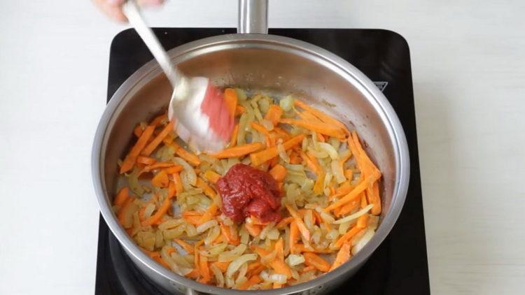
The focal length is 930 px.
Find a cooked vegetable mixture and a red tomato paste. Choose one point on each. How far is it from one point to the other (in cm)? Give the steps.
Cooked vegetable mixture: at (252, 197), depth ≈ 78.0 cm
Red tomato paste: at (249, 194), depth ≈ 77.7 cm
Gap in the image plane ≈ 0.3 cm
Depth gap = 78.0 − 77.7 = 0.3 cm
Distance = √(gap in the image plane² + depth gap²) = √(0.3² + 0.3²) = 0.4 cm
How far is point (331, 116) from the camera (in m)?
0.88
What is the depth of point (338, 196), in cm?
81.8
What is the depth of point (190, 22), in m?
0.93
